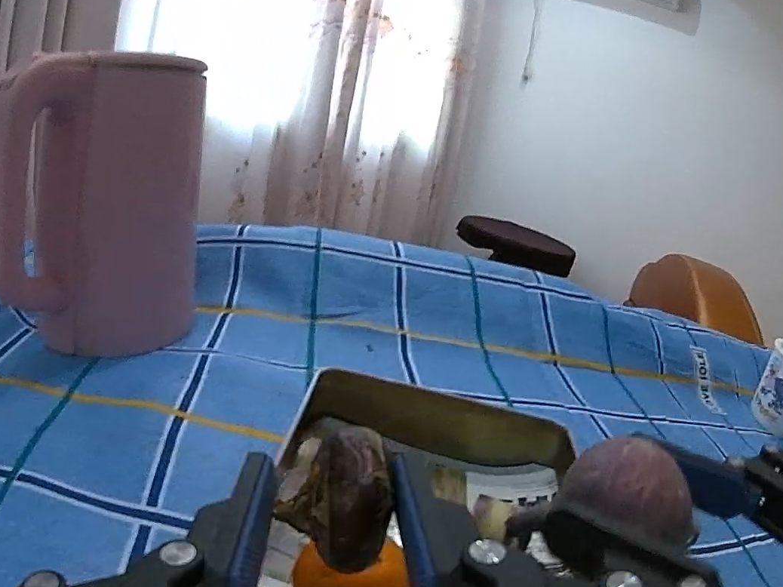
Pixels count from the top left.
I need the width of the shrivelled fruit. Report lengths in meters. Answer in JSON.
Answer: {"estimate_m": 0.024}
Of the shrivelled fruit and the tray, which has the smaller depth? Answer in JSON.
Answer: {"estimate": "shrivelled fruit"}
